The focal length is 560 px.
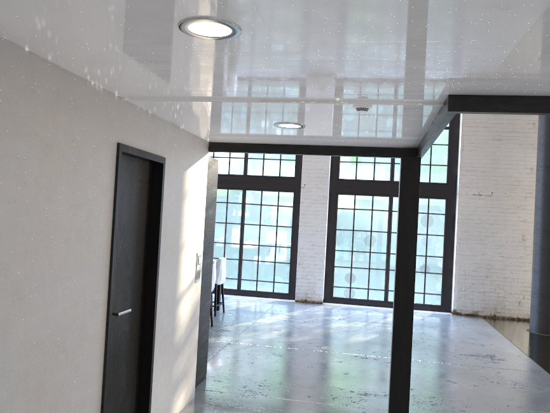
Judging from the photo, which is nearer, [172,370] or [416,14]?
[416,14]

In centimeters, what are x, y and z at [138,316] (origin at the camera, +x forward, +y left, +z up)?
(385, 93, -75)

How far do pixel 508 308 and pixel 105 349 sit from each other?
9153 mm

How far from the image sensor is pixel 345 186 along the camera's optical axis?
11420 mm

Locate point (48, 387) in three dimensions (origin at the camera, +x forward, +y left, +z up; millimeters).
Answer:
(2668, 1079, -861)

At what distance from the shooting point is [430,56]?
7.16 ft

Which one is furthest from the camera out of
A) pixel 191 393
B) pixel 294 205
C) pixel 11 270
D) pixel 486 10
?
pixel 294 205

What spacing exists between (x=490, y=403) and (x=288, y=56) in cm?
442

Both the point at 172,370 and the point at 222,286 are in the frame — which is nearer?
the point at 172,370

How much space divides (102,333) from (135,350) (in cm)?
68

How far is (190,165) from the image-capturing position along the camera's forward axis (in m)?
4.59

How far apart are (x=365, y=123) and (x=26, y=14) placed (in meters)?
2.28

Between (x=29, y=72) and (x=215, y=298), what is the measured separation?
7.06 m

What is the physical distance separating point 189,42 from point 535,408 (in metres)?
4.86

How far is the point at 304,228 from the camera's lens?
11.3 m

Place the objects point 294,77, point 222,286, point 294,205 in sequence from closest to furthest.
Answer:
1. point 294,77
2. point 222,286
3. point 294,205

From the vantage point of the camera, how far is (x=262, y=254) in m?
11.7

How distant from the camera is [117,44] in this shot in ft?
7.35

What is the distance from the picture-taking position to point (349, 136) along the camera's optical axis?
4.31 m

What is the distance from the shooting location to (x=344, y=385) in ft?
18.6

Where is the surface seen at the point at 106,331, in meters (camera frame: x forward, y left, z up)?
(3.23, 0.97, -0.72)

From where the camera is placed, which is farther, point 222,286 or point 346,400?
point 222,286

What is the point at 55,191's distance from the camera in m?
2.64
